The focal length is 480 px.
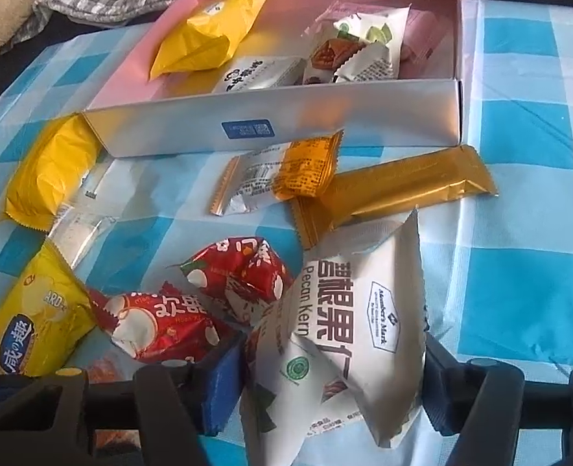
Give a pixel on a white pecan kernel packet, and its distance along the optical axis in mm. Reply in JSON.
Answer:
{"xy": [352, 321], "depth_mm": 120}

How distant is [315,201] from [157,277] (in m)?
0.094

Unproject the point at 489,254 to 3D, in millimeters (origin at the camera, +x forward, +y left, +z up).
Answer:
(208, -93, -10)

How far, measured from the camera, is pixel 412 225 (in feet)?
0.451

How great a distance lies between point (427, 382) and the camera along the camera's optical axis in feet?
0.364

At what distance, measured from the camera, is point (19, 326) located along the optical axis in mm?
234

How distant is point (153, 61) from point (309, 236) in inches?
9.35

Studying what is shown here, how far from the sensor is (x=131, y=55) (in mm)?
356

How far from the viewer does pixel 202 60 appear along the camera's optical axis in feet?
1.192

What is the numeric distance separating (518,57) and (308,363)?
0.915 ft

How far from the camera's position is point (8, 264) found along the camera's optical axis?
0.318 meters

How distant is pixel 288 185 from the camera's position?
0.807 feet

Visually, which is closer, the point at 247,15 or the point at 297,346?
the point at 297,346

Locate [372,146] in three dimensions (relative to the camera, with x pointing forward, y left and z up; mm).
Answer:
(273, -49, 50)

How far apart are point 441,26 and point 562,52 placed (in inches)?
3.72

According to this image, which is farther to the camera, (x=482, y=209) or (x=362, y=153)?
(x=362, y=153)

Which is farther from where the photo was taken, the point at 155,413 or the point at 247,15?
the point at 247,15

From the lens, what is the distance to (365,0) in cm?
38.5
